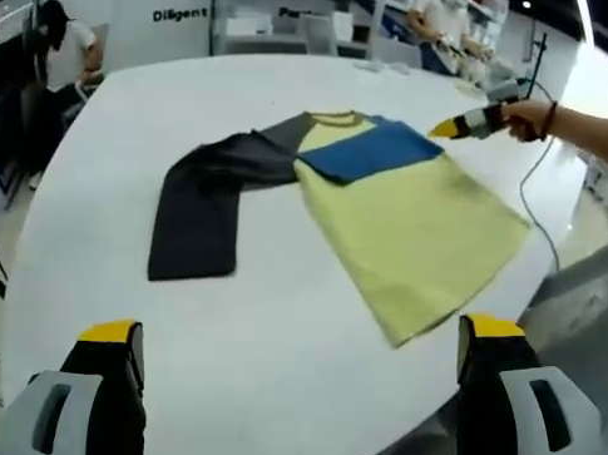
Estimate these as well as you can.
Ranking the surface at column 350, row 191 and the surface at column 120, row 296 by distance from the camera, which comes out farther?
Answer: The surface at column 350, row 191
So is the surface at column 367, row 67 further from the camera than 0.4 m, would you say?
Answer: Yes
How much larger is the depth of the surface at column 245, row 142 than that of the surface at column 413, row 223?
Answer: 0.074 m
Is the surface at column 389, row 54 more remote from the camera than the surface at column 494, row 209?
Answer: Yes
